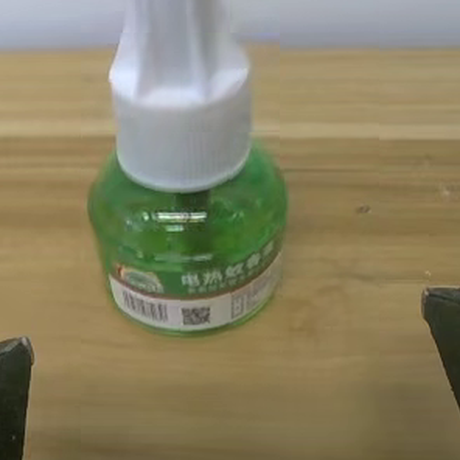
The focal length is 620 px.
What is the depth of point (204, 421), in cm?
14.8
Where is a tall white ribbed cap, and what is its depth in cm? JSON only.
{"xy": [182, 69], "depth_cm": 10.3}
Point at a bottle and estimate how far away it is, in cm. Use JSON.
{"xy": [188, 198], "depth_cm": 12.8}
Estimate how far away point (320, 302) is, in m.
0.167
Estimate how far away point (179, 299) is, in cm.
14.4
